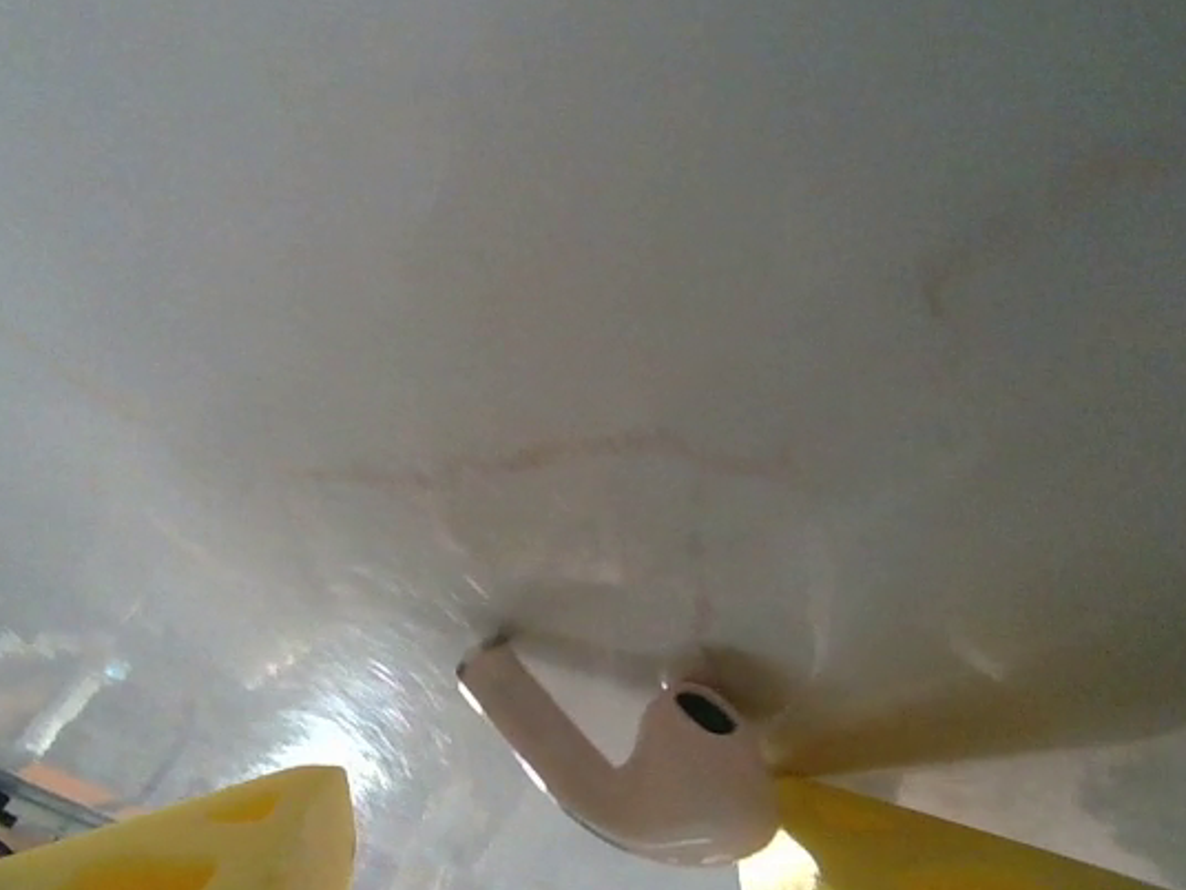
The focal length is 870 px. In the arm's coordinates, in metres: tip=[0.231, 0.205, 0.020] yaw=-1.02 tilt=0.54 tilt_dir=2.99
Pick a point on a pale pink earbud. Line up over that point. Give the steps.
Pale pink earbud: pixel (689, 800)
Where the gripper would land: (576, 734)
Error right in the picture ~ 0.014 m
Error up in the picture ~ 0.017 m (measured parallel to the ground, though from here the point appears below the landing spot)
Picture right, in the arm's axes = (cos(yaw), sin(yaw)) = (cos(-1.02), sin(-1.02)) = (0.523, -0.852)
Picture up, in the arm's axes = (-sin(yaw), cos(yaw)) = (0.852, 0.523)
Move = error right * picture right + error up * picture up = 0.014 * (0.523, -0.852) + 0.017 * (0.852, 0.523) = (0.022, -0.003) m
Goal = tip + move = (0.231, 0.205) + (0.022, -0.003) = (0.253, 0.202) m
Length of the move = sqrt(0.022**2 + (-0.003)**2) = 0.022 m
Lined up to begin with (within 0.02 m)? 0.022 >= 0.02, so no
